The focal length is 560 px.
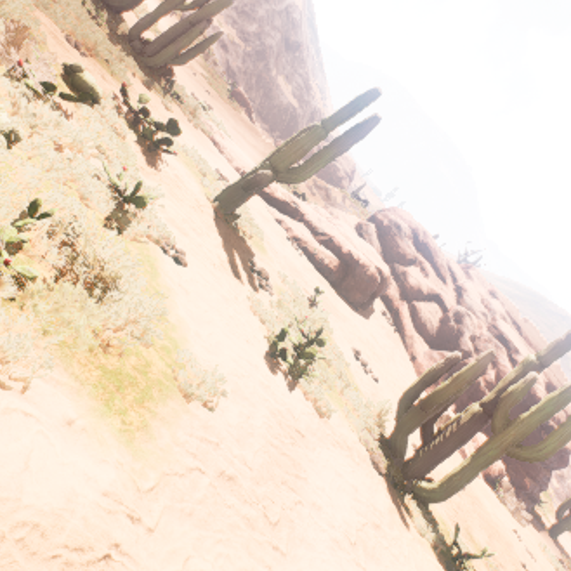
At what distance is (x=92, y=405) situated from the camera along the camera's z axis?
351 cm

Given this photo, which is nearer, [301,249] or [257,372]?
[257,372]

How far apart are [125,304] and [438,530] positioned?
595 cm

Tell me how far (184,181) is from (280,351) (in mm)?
3707

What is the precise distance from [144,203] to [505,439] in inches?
230

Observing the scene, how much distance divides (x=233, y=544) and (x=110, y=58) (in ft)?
28.7

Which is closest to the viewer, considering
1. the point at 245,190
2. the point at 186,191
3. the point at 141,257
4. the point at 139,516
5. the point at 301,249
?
the point at 139,516

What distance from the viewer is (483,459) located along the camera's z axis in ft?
26.1

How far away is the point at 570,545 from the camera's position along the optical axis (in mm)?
27517

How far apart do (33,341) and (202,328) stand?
2.63m

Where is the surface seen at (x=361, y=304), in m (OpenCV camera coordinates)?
(2.39, 0.49, 17.08)

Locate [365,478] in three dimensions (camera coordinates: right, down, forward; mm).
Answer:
(1017, 2326, 7148)

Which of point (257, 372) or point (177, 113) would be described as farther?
point (177, 113)

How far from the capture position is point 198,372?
15.8 feet

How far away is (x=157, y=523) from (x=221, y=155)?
12.2m

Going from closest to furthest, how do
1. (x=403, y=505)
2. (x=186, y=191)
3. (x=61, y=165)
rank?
(x=61, y=165) → (x=403, y=505) → (x=186, y=191)

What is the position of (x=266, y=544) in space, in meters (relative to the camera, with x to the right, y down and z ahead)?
(-0.11, 1.76, 4.14)

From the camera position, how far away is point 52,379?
337 centimetres

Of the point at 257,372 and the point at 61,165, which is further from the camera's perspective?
the point at 257,372

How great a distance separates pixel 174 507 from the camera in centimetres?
359

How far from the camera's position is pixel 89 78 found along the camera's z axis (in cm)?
707

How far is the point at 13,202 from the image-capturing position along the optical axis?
393 cm

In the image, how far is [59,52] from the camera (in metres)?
7.53
